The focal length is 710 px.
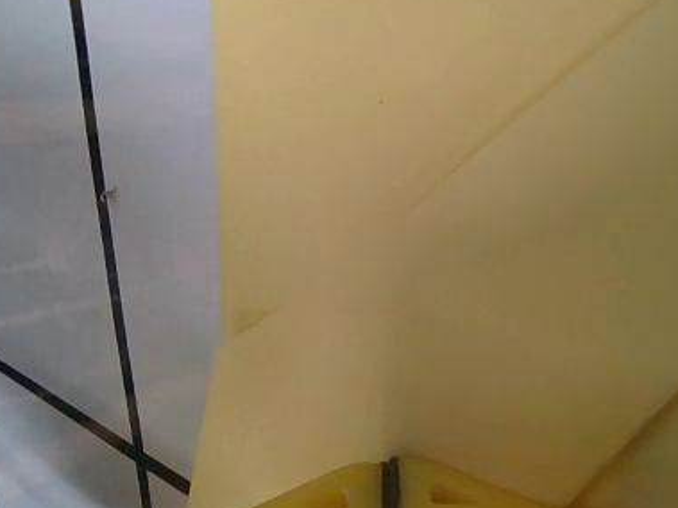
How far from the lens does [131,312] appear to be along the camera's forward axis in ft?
0.443

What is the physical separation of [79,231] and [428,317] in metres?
0.084

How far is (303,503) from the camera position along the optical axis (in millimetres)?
78

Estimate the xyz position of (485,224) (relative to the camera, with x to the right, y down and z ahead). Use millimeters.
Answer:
(16, -3, 75)

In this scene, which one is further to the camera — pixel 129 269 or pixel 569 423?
pixel 129 269

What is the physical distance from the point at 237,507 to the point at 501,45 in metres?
0.092

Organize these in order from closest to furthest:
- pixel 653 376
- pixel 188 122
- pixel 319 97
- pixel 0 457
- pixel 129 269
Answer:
pixel 653 376, pixel 319 97, pixel 188 122, pixel 129 269, pixel 0 457

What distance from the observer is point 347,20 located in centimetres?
8.1

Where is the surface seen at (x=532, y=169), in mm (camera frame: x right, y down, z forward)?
(19, -9, 70)

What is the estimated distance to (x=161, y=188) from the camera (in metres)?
0.117

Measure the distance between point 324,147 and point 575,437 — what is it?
45 mm

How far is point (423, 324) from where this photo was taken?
0.085 m

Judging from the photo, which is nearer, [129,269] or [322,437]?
[322,437]

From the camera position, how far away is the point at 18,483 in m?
0.207

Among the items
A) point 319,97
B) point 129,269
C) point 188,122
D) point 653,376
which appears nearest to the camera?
point 653,376

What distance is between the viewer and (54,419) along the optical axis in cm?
17.5

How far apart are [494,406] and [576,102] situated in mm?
36

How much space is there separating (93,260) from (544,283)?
97mm

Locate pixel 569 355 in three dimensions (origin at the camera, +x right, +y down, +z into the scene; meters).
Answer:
(0.024, 0.011, 0.072)

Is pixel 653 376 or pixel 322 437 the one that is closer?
pixel 653 376

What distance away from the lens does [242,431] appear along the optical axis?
118mm

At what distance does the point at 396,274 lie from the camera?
0.282 feet
